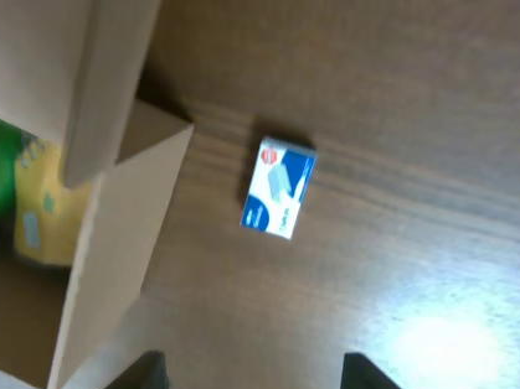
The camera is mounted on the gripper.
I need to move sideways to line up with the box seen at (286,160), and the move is 0.6 in right.
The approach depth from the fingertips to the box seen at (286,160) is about 5.6 in.
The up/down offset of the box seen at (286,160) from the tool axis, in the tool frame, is 0.4 in up.
